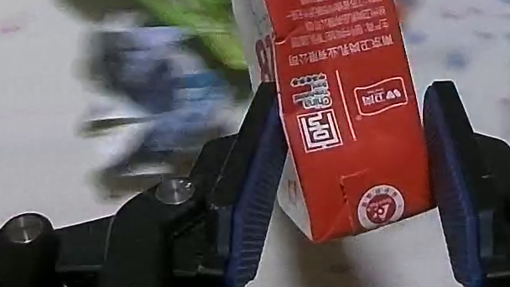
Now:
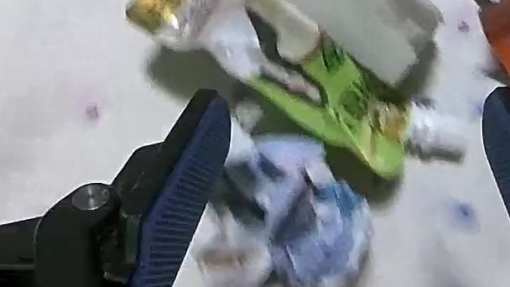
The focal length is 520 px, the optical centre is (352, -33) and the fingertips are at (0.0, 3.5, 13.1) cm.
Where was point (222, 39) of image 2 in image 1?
out of view
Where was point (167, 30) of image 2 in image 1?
out of view
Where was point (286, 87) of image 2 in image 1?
out of view
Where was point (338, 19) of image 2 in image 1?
out of view
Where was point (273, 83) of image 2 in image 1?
out of view
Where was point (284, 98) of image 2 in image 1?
[160, 5]
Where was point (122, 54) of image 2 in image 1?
out of view
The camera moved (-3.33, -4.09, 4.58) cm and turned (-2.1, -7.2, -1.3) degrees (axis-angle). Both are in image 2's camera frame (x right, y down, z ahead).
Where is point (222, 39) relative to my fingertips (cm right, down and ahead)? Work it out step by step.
In image 1: out of view, so can't triangulate
Depth ≈ 19.2 cm
Right of the camera = (x − centre x) × depth ÷ focal length = (222 − 352) × 19.2 ÷ 520 = -4.8 cm
Down from the camera = (y − centre y) × depth ÷ focal length = (39 − (-33)) × 19.2 ÷ 520 = 2.7 cm
Offset = (right, down, depth) − fingertips = (-4.8, 2.7, 19.2) − (0.0, 3.5, 13.1) = (-4.8, -0.8, 6.1) cm
Between the fingers? no
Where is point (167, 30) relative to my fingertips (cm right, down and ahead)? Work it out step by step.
In image 1: out of view, so can't triangulate
Depth ≈ 18.8 cm
Right of the camera ≈ -7.0 cm
Down from the camera ≈ 2.4 cm
Offset = (right, down, depth) − fingertips = (-7.0, 2.4, 18.8) − (0.0, 3.5, 13.1) = (-7.0, -1.1, 5.7) cm
Between the fingers? no
